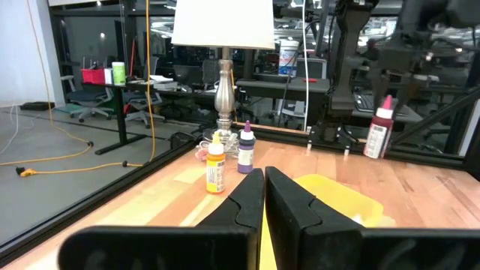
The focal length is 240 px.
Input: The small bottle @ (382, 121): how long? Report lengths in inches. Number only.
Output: 4.7
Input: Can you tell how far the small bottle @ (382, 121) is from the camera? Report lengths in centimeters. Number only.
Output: 44.3
